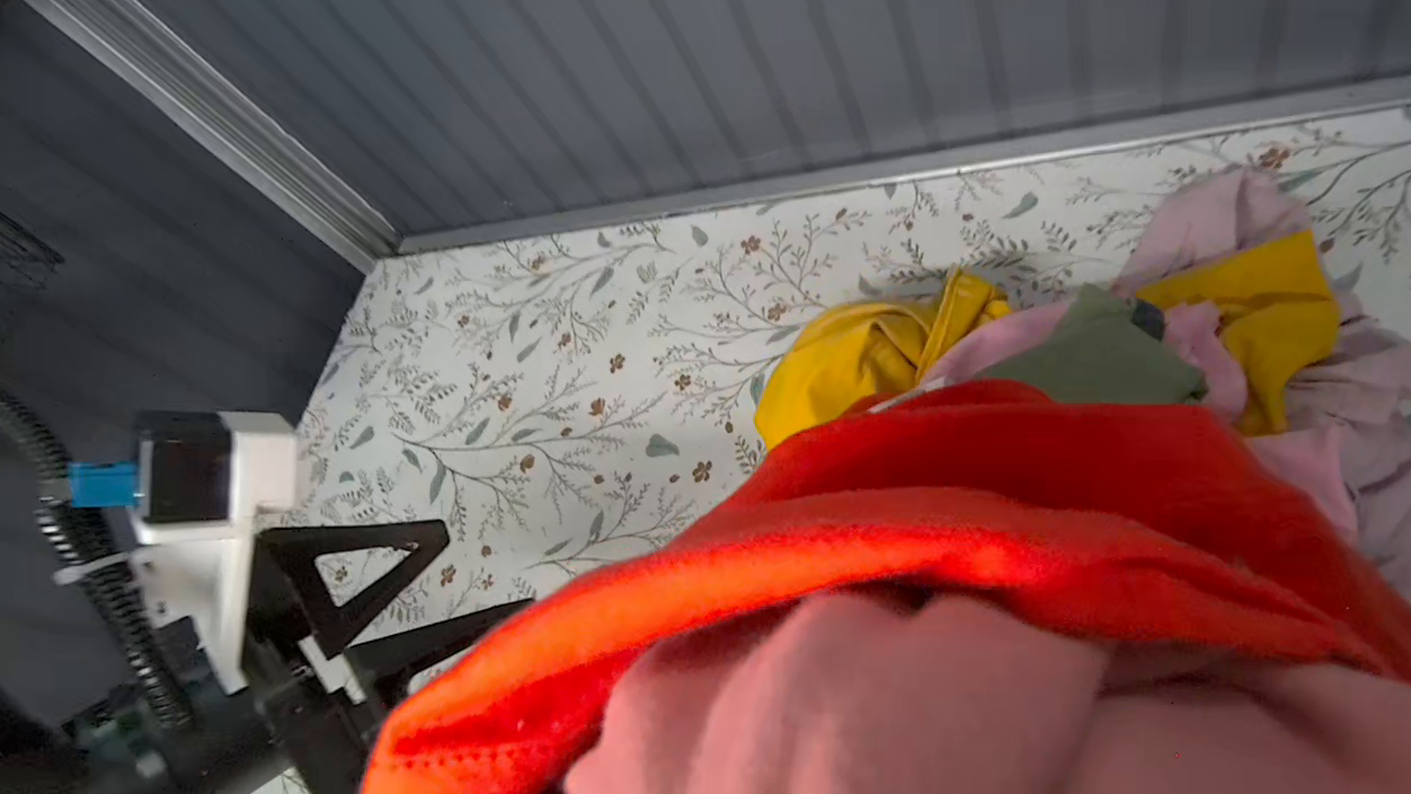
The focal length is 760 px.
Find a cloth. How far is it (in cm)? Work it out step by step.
Pixel: (860, 353)
Edge pixels: (760, 396), (1001, 293)
Span in the image = sqrt((1001 - 760)**2 + (396 - 293)**2) = 262 px
Physical span ~ 15.6 cm
Depth = focal length * physical span / span in the image = 760 * 15.6 / 262 = 45.3 cm
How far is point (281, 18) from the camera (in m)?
0.646
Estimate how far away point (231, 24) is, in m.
0.661
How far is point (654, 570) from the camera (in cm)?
9.1
